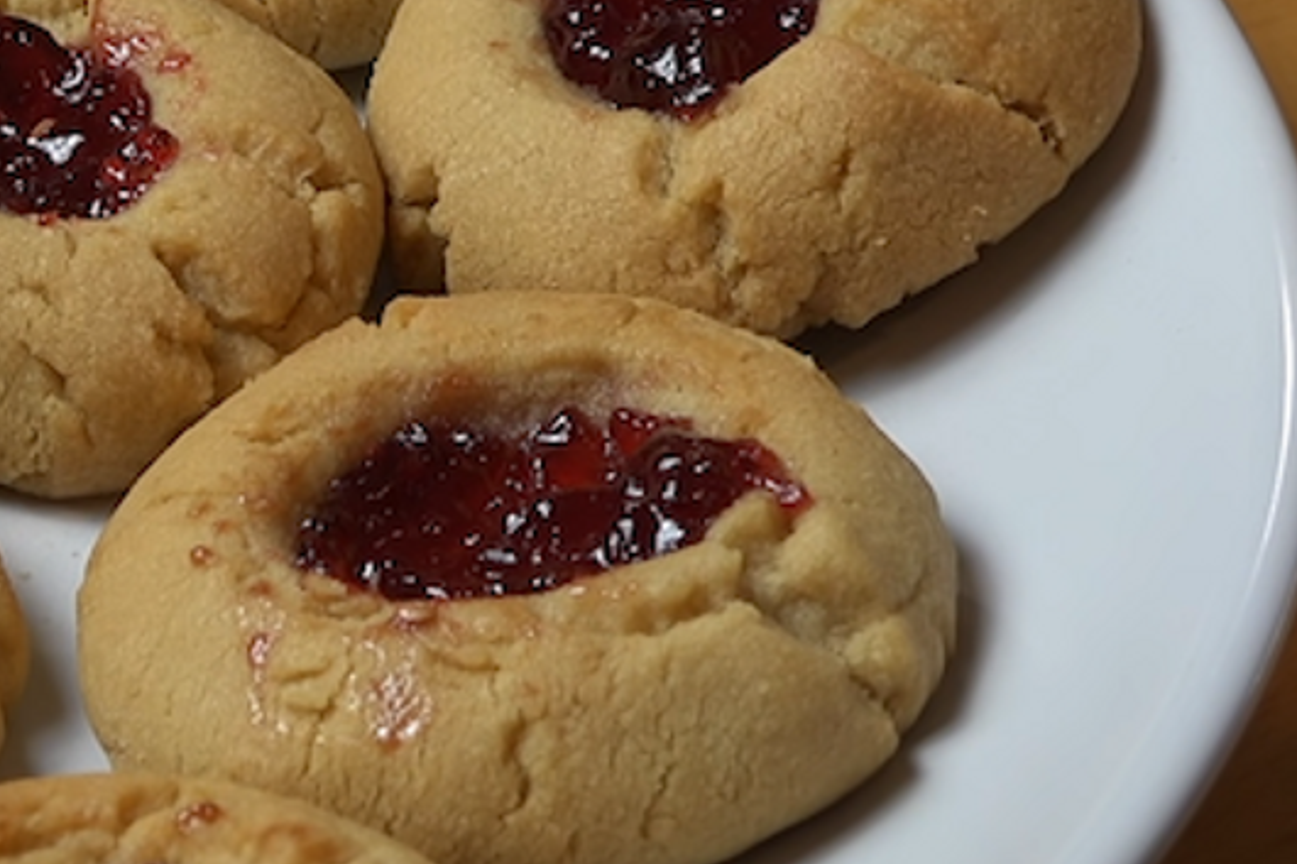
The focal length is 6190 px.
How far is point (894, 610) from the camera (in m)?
0.407
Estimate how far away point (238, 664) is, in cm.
40.3
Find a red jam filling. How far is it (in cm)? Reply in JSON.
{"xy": [527, 502], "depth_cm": 41.5}
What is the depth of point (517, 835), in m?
0.397
